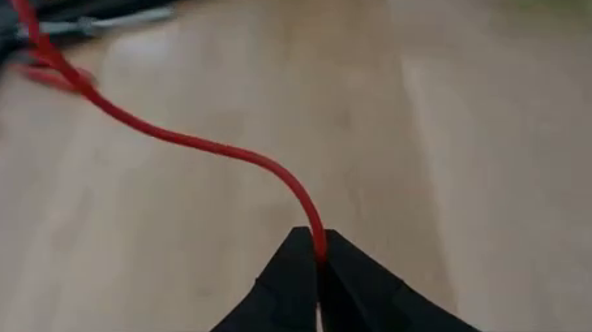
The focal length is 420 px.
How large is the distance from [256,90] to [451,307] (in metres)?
0.226

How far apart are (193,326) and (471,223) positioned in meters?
0.172

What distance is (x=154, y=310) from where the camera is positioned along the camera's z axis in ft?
0.858

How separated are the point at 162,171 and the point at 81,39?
0.274m

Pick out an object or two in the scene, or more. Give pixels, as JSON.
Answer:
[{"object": "red wire", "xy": [317, 237]}]

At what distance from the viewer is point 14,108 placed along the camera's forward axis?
456 mm

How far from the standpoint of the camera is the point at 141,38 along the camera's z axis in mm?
461

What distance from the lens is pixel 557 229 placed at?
0.222 m

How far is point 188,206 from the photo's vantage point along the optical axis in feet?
0.994

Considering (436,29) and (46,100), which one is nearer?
(436,29)

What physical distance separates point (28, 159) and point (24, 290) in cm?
14.7

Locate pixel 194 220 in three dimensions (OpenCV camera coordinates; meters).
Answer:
(-0.071, 0.039, 0.294)

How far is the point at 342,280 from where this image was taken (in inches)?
3.09

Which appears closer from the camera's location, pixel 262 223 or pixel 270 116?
pixel 262 223

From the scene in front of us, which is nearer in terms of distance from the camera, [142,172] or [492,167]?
[492,167]

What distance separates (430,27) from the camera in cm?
33.8

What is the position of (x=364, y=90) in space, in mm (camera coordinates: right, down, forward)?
(51, -56, 320)

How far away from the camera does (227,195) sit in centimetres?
29.8
